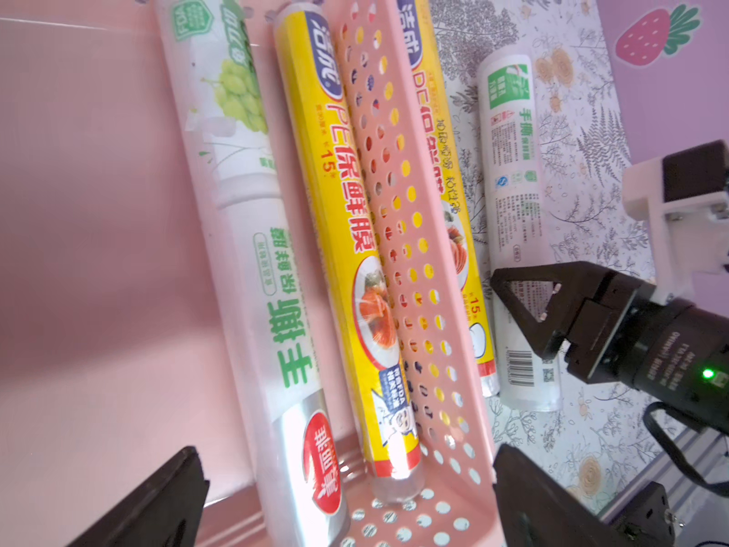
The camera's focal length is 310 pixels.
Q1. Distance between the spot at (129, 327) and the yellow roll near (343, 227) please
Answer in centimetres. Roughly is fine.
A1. 14 centimeters

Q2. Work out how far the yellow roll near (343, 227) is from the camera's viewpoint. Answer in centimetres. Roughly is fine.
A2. 19 centimeters

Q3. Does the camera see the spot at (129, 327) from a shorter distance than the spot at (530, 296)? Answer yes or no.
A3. yes

